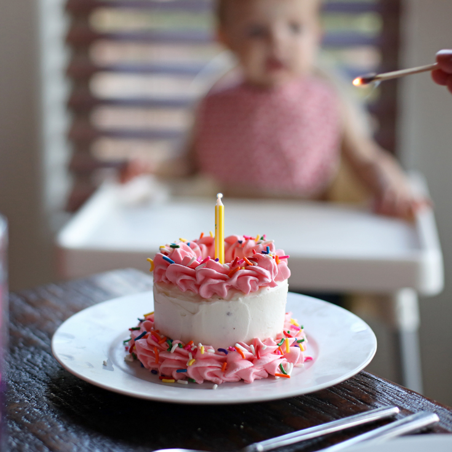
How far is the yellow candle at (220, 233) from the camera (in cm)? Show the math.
Endpoints: (219, 193), (219, 261)
True span ~ 7.1 cm
Span in pixels = 261 - 193 = 68 px
Focal length ~ 580 px
Distance from the camera = focal length * true span / span in pixels = 580 * 7.1 / 68 = 60.6 cm
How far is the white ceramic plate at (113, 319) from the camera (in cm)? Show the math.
Endpoints: (51, 345), (375, 349)
True span ~ 32.5 cm
Span in pixels = sqrt((375 - 51)**2 + (349 - 345)**2) = 324 px
Distance from the camera = focal length * true span / span in pixels = 580 * 32.5 / 324 = 58.2 cm
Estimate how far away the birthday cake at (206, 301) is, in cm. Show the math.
Endpoints: (125, 356), (311, 357)
True span ~ 18.4 cm
Span in pixels = sqrt((311 - 125)**2 + (357 - 356)**2) = 186 px
Distance from the camera = focal length * true span / span in pixels = 580 * 18.4 / 186 = 57.4 cm
